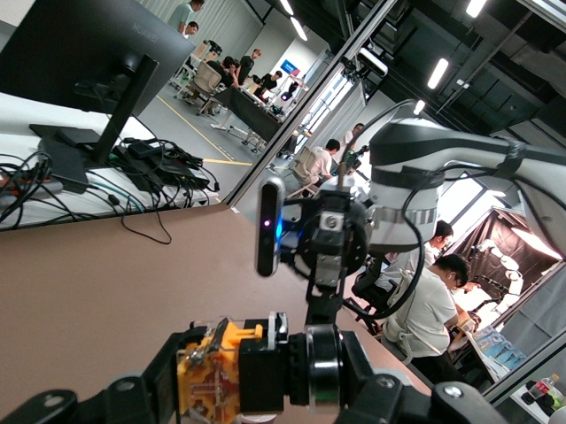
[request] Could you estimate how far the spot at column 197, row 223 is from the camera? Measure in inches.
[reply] 42.4 inches
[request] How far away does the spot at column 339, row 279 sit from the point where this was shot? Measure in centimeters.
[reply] 40.5 centimeters
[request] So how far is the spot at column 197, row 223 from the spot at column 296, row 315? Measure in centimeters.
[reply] 41.3 centimeters
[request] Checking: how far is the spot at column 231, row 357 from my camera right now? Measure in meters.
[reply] 0.132 meters
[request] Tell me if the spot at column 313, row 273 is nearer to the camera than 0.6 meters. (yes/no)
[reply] yes
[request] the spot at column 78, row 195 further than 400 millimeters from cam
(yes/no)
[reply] yes
